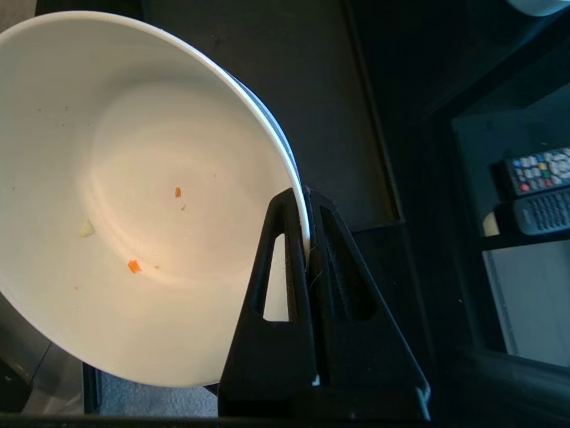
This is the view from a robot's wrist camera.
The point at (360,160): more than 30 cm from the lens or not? yep
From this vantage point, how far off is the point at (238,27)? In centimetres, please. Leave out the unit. 45.0
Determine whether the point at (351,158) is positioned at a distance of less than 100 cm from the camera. yep
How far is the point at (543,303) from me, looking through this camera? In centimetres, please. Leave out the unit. 45.8
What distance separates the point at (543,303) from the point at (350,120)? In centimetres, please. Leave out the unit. 31.4
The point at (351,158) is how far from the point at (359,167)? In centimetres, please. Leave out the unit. 1.4
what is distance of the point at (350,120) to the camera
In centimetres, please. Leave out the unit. 45.1
